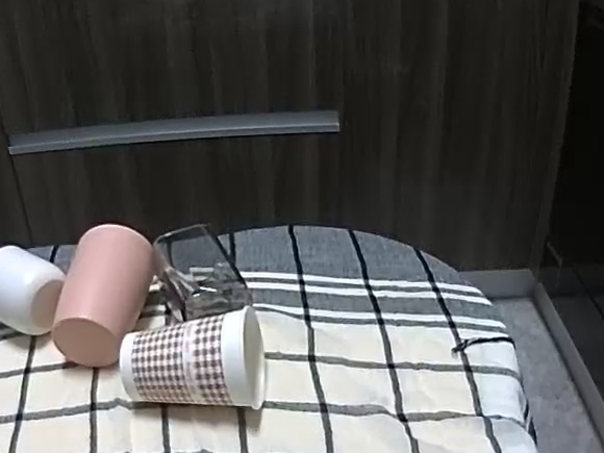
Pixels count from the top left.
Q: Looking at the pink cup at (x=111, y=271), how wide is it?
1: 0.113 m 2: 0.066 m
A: 2: 0.066 m
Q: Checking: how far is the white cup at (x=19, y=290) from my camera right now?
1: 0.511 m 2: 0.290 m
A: 1: 0.511 m
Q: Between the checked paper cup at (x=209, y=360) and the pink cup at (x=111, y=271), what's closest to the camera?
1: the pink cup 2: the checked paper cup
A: 2: the checked paper cup
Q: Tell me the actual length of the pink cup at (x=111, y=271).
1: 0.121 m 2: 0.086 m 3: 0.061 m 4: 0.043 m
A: 1: 0.121 m
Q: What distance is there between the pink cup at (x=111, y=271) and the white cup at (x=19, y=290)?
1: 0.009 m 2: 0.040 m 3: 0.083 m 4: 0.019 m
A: 3: 0.083 m
